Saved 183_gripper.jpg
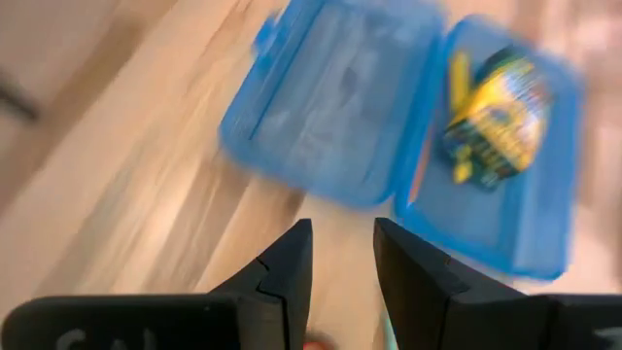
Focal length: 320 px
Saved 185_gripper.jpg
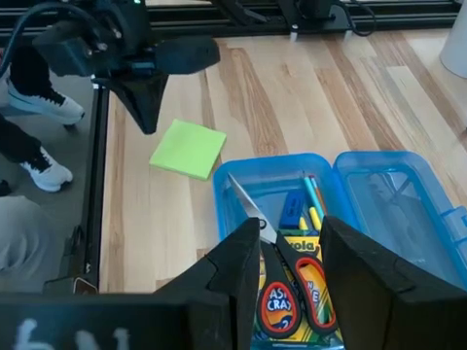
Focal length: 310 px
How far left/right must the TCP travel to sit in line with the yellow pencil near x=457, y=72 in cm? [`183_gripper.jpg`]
right 12.9
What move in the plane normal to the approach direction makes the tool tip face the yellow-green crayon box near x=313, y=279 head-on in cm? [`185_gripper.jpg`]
right 4.0 and down 13.7
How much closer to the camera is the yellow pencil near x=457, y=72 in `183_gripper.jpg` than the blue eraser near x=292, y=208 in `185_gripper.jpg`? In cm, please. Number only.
5.8
